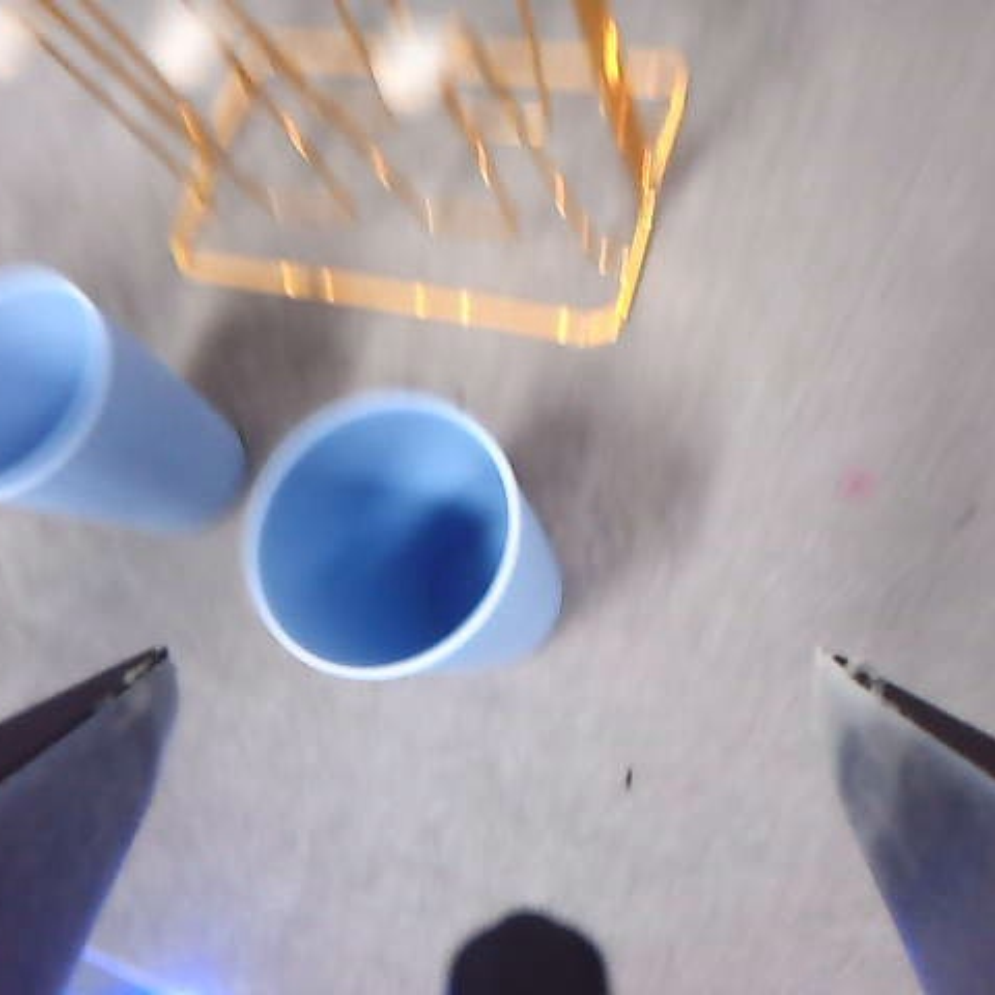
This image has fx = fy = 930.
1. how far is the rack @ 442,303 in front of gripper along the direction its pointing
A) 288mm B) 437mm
A
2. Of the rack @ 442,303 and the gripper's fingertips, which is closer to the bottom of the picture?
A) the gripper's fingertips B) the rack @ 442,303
A
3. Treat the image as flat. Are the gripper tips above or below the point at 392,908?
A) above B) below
A
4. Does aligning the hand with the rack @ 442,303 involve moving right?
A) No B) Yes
A
